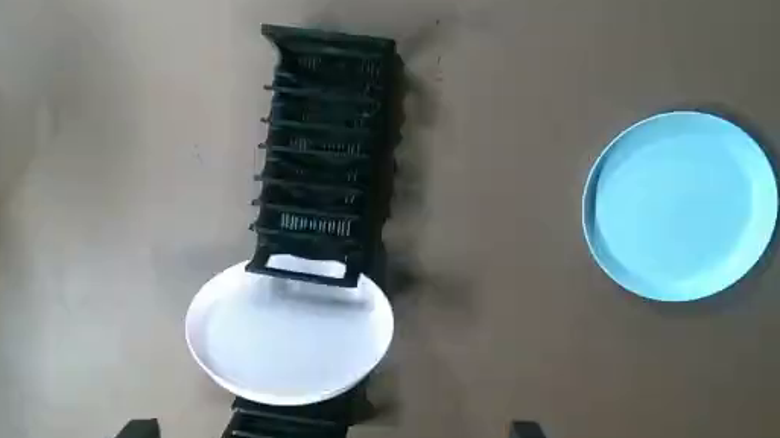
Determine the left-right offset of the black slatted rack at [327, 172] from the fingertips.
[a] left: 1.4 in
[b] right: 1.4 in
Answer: a
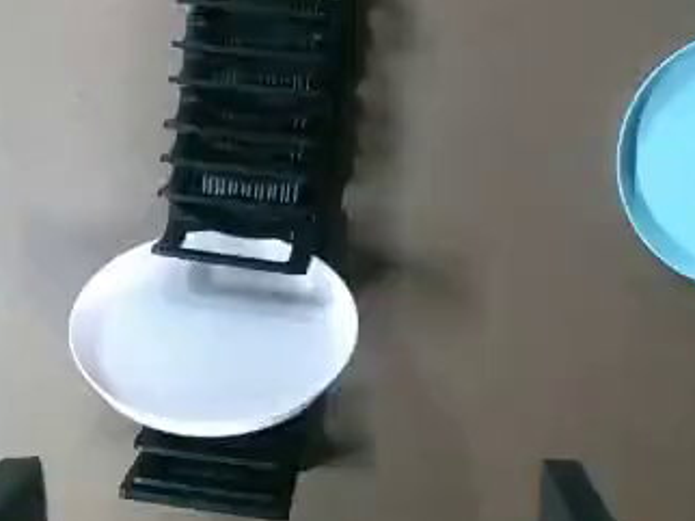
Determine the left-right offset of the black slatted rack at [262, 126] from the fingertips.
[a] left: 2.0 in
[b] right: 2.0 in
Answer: a
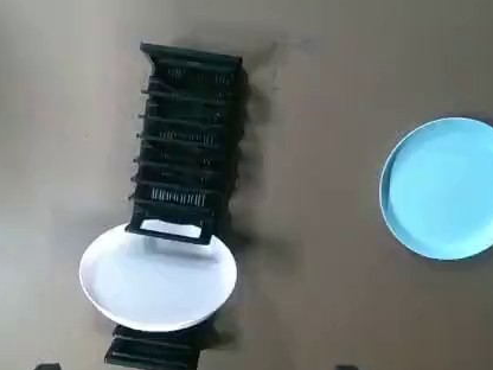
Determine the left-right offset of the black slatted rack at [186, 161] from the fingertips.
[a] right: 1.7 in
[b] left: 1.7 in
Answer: b
